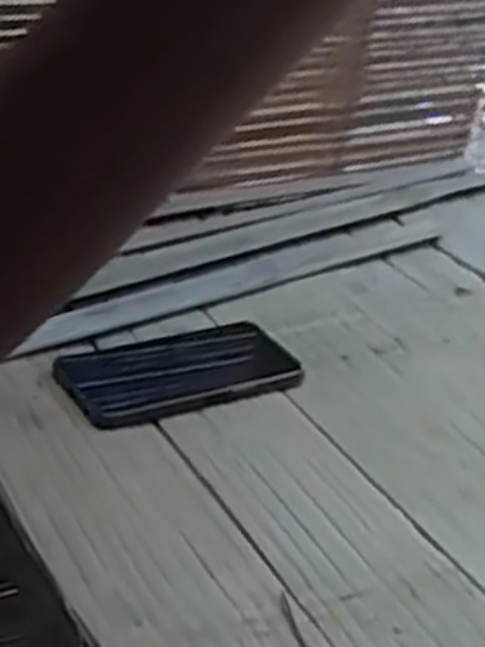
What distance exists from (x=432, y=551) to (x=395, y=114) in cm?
60.9

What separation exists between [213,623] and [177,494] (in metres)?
0.111

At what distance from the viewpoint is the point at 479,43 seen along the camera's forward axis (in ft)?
3.649

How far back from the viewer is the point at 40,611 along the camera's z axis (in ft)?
3.754

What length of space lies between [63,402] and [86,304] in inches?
4.68

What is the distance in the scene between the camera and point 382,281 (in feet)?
2.921

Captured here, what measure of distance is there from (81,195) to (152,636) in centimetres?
29.5

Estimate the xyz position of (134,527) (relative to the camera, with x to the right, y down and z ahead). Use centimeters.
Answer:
(-6.2, 11.6, 56.5)

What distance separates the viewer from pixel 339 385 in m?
0.749

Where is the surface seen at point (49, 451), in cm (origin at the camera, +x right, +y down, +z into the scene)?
(-11.8, 7.8, 60.6)

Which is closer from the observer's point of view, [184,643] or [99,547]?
[184,643]

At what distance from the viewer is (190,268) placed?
0.849 meters

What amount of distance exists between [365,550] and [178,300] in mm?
292

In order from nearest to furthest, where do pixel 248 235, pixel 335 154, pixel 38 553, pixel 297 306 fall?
pixel 38 553 → pixel 297 306 → pixel 248 235 → pixel 335 154

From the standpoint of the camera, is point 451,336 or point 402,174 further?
point 402,174

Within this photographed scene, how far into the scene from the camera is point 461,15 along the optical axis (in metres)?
1.088

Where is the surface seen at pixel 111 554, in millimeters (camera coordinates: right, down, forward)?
(-72, 127, 542)

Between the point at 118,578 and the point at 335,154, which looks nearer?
the point at 118,578

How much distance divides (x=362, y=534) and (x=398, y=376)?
19.4cm

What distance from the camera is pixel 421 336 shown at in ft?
2.686

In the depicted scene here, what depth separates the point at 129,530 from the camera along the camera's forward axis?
0.562 m

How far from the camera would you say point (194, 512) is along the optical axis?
1.925ft

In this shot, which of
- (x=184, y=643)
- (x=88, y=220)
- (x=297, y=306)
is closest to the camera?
(x=88, y=220)
